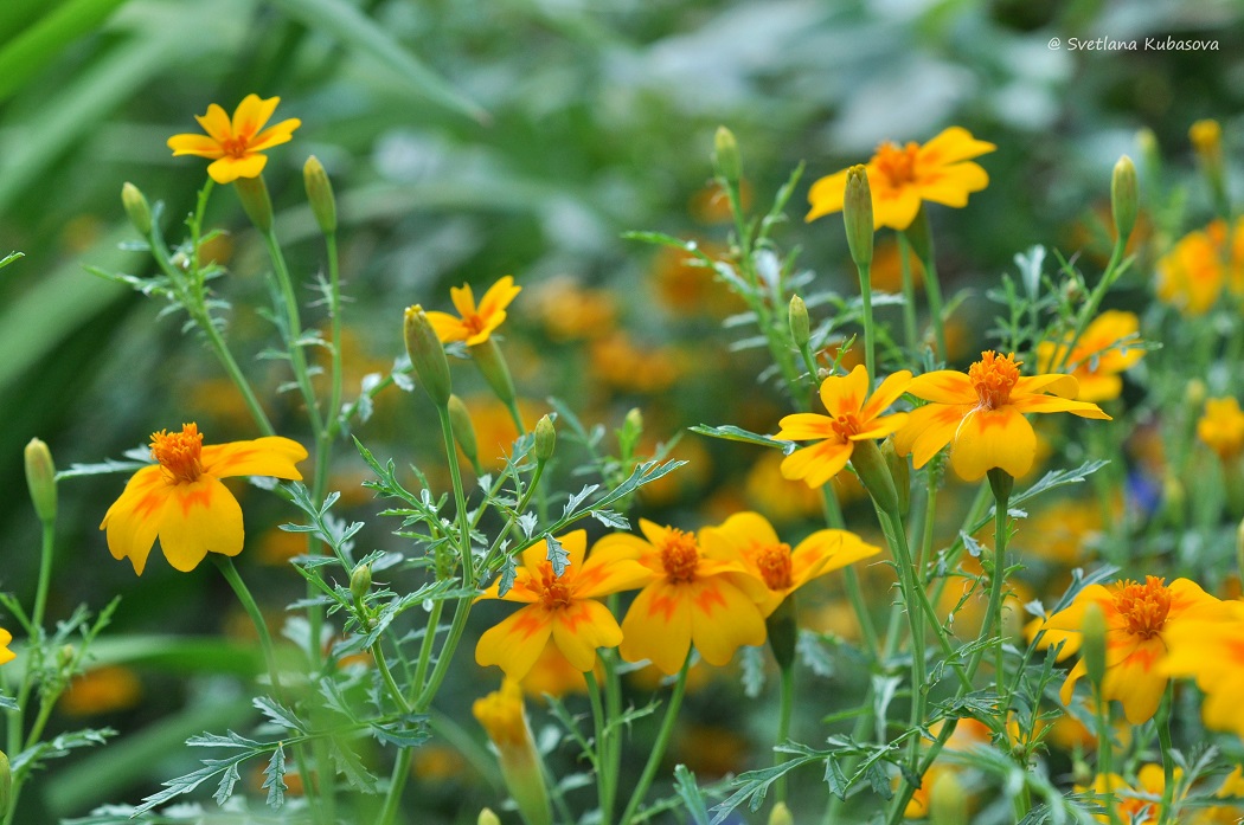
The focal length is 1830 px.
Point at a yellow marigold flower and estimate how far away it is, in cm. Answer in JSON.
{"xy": [985, 416], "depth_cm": 22.3}
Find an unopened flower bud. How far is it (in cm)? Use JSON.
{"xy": [427, 354], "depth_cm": 22.8}
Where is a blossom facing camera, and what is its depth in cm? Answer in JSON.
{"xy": [192, 497], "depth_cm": 22.8}
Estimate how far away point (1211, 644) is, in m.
0.19
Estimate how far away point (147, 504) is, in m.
0.23
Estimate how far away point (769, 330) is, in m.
0.28
